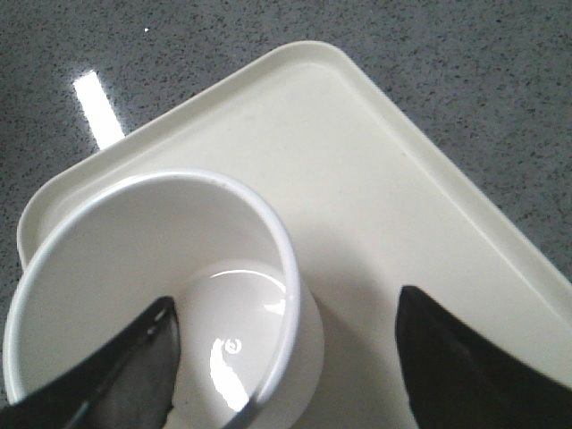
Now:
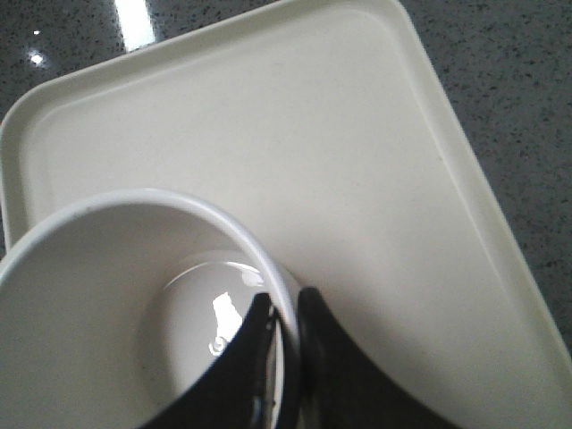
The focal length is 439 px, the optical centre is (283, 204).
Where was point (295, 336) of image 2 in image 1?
moved
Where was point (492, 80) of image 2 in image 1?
[429, 87]
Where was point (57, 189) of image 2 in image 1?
hidden
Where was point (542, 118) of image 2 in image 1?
[479, 105]
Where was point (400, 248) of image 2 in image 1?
[392, 235]
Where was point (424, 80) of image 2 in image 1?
[373, 99]
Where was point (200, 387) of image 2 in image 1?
on the gripper
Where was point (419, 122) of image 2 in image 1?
[379, 132]
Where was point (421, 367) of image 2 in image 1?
hidden
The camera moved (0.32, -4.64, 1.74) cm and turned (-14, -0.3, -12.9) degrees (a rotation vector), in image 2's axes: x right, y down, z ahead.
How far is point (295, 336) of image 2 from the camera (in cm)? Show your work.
Match in image 1: it moved, so can't triangulate
Depth by eye ≈ 10.0 cm
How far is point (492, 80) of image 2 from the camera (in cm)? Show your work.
Match in image 1: (429, 87)
Lens distortion: small
Corrected for the turn = (429, 87) rotated by (14, 0.3, 12.9) degrees = (483, 3)
Parallax in y = 3 - 80 = -77 px
Pixels from centre = 3 - 204 = -201 px
Depth = (focal length · move down - pixels from centre · move ahead) / parallax = (439 · (-4.64) - (-201) · 1.74) / (-77) = (-2036.96 - (-349.74)) / (-77) = -1687.22 / (-77) = 21.9 cm
